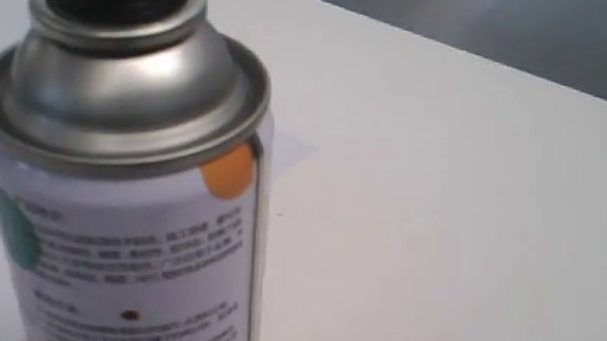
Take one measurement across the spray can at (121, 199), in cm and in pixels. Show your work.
Physical size ≈ 5.4 cm
Opposite edges: (1, 229), (267, 163)
Size in pixels = √((267 - 1)² + (229 - 163)²) = 274 px
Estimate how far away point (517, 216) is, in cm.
32.9
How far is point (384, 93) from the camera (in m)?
0.412
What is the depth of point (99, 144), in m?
0.123
